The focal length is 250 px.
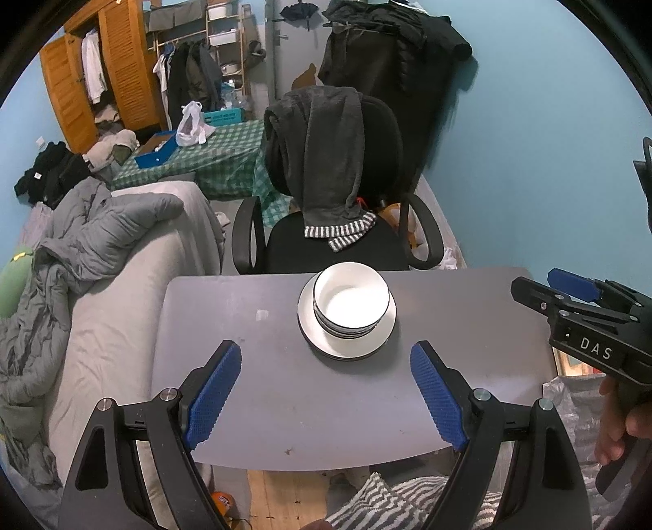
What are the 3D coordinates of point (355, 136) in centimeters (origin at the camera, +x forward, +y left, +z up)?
(66.6, -8.9, 42.1)

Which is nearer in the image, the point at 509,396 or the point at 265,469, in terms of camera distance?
the point at 265,469

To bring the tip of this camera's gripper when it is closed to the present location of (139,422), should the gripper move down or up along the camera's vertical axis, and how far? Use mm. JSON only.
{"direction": "down", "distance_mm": 20}

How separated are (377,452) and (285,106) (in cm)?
82.6

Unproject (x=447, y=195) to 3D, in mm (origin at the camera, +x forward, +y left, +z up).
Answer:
(953, -531, 349)

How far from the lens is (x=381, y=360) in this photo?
1.387 feet

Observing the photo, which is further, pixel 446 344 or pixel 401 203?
pixel 401 203

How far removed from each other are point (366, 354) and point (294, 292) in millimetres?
184

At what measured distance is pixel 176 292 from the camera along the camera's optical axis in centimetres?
45.4

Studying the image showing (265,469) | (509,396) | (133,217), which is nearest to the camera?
(265,469)

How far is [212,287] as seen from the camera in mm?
468

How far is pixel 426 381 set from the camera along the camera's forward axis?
105 millimetres

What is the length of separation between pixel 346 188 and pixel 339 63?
0.50 meters

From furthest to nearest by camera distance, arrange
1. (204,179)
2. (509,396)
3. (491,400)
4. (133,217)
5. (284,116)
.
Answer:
(204,179) > (133,217) > (284,116) > (509,396) > (491,400)

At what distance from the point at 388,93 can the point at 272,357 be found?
3.130 ft

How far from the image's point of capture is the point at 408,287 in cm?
50.8

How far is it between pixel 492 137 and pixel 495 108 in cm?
10.7

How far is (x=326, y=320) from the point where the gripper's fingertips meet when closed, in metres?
0.21

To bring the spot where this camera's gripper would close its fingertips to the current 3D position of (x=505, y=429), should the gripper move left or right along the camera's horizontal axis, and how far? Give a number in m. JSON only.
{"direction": "right", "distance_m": 0.067}

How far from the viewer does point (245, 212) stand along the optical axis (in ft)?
2.19

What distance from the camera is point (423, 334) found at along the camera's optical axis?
45.5 cm

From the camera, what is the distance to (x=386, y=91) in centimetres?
72.9

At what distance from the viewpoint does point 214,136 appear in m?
1.33

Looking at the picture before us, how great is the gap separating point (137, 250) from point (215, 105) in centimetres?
131.0

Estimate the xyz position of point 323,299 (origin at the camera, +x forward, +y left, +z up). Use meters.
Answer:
(0.350, 0.003, -0.033)

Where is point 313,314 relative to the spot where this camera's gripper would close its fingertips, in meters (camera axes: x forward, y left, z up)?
(0.288, 0.021, -0.030)

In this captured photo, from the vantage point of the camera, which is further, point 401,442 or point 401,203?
point 401,203
